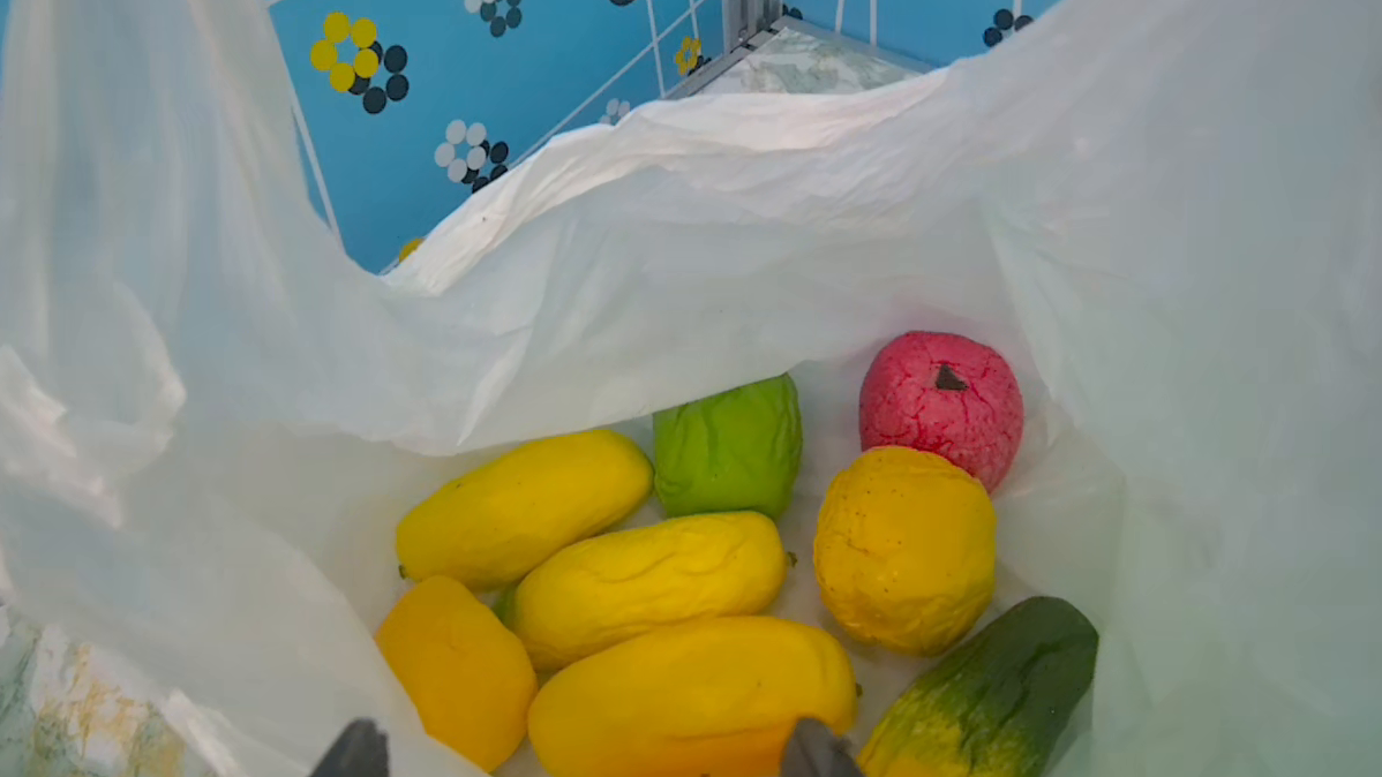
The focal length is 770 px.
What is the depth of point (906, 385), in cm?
34.3
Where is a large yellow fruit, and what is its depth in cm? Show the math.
Location: (669, 715)
Edge pixels: (529, 730), (854, 681)
Apparent size = sqrt((854 - 529)^2 + (730 - 681)^2) = 329 px
True size: about 12.3 cm
Distance from the camera = focal length * true size / apparent size = 770 * 12.3 / 329 = 28.8 cm
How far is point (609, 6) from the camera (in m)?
0.617
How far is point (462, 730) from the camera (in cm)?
30.0
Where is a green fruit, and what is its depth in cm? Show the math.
Location: (730, 440)
Edge pixels: (655, 449), (802, 445)
Apparent size = sqrt((802 - 655)^2 + (449 - 445)^2) = 147 px
True size: about 6.5 cm
Distance from the camera = focal length * true size / apparent size = 770 * 6.5 / 147 = 34.0 cm
